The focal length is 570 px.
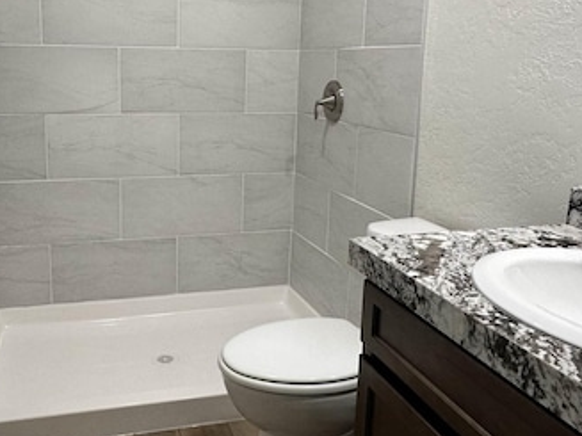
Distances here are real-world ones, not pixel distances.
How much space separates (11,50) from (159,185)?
33.0 inches

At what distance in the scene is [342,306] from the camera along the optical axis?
2.33m

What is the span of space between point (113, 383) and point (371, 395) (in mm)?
1268

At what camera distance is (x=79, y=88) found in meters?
2.22

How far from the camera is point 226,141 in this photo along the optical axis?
8.29 ft

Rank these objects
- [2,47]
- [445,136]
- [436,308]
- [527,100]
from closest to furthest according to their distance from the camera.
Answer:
[436,308]
[527,100]
[445,136]
[2,47]

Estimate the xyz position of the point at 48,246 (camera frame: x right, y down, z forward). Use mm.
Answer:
(-1063, 125, 2369)

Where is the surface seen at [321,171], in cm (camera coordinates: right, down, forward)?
(11, -20, 243)

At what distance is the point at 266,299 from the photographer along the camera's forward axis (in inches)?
111

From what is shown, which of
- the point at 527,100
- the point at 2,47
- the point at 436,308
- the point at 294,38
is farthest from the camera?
the point at 294,38

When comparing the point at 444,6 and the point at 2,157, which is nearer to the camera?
the point at 444,6

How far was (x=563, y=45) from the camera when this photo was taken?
1329mm

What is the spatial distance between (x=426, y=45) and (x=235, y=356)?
1.09m

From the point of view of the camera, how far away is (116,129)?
7.62 ft

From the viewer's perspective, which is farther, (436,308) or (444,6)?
(444,6)

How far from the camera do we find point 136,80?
2296 mm

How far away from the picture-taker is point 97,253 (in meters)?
2.46

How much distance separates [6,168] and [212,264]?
1028 mm

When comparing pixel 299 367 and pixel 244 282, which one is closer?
pixel 299 367

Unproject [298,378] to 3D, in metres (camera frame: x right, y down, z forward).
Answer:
(0.01, 0.40, 1.49)

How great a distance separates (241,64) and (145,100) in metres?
0.46

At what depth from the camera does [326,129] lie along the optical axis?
7.72 feet

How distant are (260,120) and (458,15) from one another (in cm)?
111
